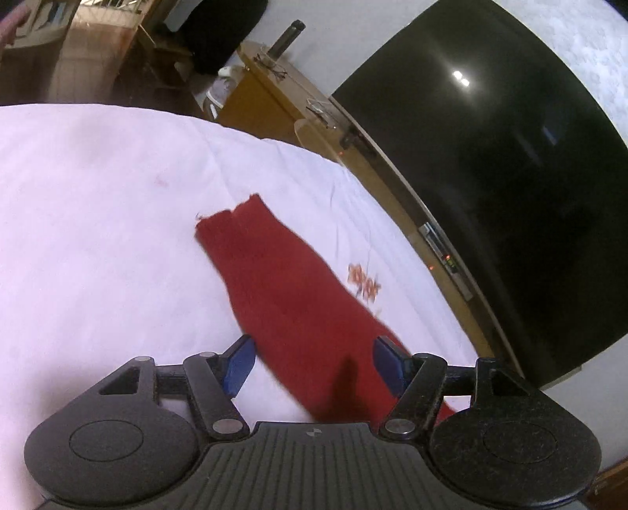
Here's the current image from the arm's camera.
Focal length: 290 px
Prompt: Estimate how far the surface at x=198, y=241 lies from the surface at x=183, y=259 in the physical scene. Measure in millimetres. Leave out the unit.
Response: 16

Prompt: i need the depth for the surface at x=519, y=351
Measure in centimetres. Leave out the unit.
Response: 74

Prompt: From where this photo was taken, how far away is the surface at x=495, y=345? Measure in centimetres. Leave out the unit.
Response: 78

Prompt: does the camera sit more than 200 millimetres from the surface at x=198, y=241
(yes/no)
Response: no

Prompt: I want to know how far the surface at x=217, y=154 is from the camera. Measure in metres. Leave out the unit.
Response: 0.18

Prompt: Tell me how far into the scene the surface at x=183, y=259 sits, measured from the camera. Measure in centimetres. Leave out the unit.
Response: 12

